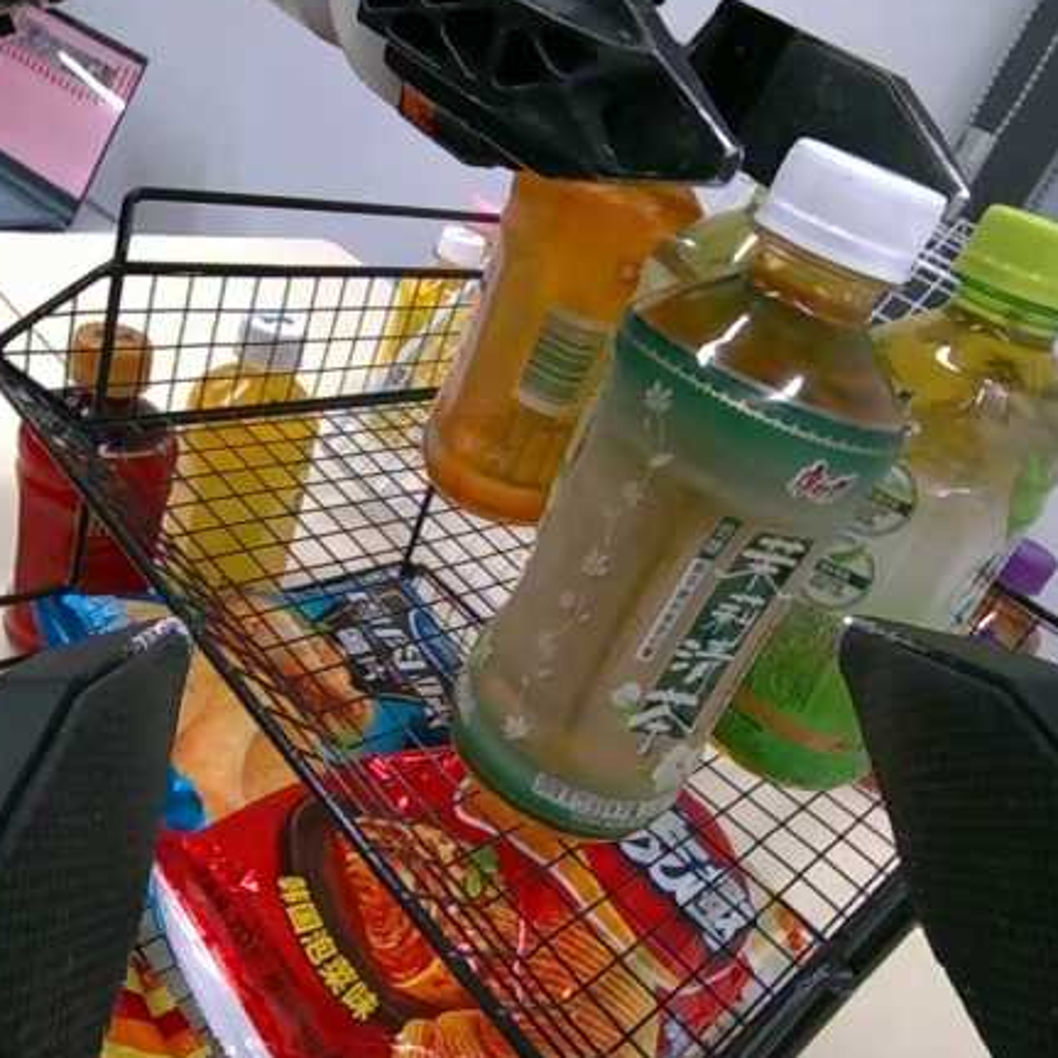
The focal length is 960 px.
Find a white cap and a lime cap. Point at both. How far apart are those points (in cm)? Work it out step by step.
White cap: pixel (836, 202), depth: about 15.4 cm
Lime cap: pixel (1046, 263), depth: about 19.8 cm
Offset in the image plane: about 6.2 cm
Depth offset = 19.8 - 15.4 = 4.4 cm
Distance = sqrt(offset in the image plane^2 + depth offset^2) = sqrt(6.2^2 + 4.4^2) = 7.6 cm
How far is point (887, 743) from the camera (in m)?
0.095
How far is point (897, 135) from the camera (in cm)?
18.2
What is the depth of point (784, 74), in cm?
19.0
